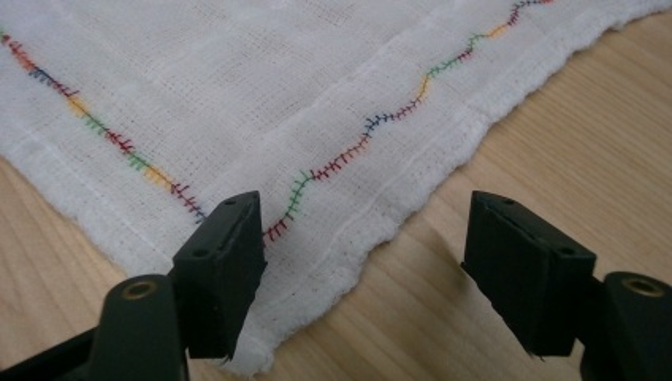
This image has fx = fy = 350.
The stitching at (317, 173) lies at roughly 12.0 cm from the camera.
Measured in 3D, the distance from the stitching at (317, 173) to point (324, 196) is 0.9 cm.
Between point (24, 219) and point (495, 223), the one that comes first in depth is point (495, 223).
From the look of it, point (179, 169) is 11.8 cm from the camera.
In this photo, of point (482, 226) and point (460, 210), the one closer to the camera is point (482, 226).
Point (488, 251) lies at a distance from point (482, 226) of about 0.6 cm.
From where the picture was taken, point (488, 251) is about 8.1 cm away.
